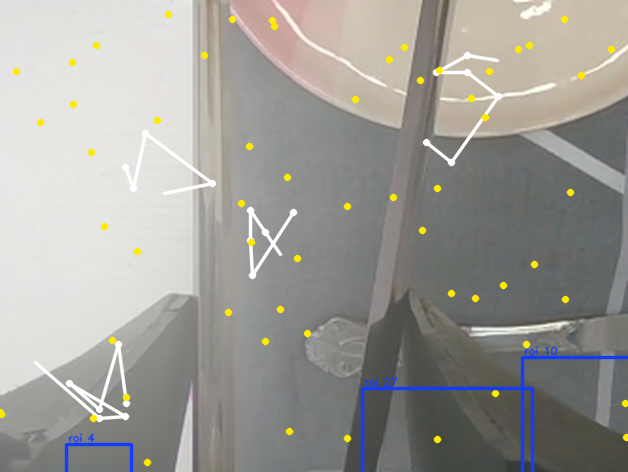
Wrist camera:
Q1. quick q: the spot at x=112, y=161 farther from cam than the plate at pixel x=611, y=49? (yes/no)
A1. Yes.

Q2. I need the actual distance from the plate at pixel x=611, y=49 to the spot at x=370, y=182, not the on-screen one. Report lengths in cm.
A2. Approx. 9.9 centimeters.

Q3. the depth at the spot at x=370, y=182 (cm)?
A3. Approx. 28.5 centimeters.

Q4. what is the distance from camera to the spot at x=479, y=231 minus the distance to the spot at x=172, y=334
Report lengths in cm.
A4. Approx. 15.6 centimeters.

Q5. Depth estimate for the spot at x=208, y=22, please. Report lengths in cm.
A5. Approx. 27.9 centimeters.

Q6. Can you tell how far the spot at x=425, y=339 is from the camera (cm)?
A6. Approx. 12.0 centimeters.

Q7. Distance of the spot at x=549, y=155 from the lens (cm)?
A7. Approx. 27.3 centimeters.

